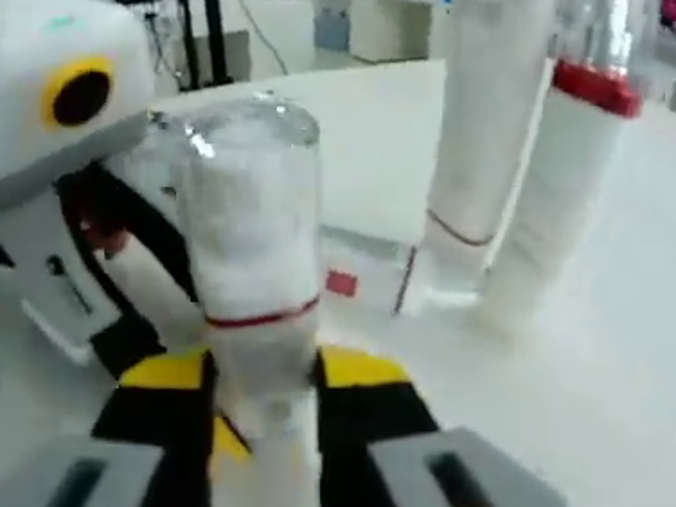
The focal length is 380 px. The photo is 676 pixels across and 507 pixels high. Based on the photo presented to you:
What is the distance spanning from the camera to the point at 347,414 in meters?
0.09

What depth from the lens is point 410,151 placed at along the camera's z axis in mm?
376

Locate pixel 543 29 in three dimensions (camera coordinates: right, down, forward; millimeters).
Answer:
(85, -79, 111)

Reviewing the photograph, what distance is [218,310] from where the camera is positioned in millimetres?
88

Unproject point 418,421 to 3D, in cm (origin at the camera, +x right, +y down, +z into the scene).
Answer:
(2.0, 3.9, 8.1)

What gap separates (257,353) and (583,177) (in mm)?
141

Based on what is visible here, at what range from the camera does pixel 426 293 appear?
0.21 metres

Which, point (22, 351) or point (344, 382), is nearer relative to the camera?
point (344, 382)

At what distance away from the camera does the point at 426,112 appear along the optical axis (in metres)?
0.49

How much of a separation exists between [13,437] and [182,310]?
0.414 ft

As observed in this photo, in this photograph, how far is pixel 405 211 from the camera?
28.7cm

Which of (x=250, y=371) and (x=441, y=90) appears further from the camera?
(x=441, y=90)

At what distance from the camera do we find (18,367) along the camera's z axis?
0.15 m

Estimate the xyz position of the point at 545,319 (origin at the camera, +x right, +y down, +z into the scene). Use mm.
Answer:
(120, 42, 192)

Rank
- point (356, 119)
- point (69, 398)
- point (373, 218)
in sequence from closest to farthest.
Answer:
point (69, 398)
point (373, 218)
point (356, 119)

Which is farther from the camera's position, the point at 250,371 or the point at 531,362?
the point at 531,362

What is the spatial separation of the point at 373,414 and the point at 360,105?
1.653ft

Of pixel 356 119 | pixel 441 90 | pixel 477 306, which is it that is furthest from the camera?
pixel 441 90

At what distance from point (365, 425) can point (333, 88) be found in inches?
24.65

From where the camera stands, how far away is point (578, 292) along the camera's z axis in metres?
0.20

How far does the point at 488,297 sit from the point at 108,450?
0.19 meters

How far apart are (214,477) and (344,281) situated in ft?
0.40

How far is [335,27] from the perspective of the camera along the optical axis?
7.731 feet
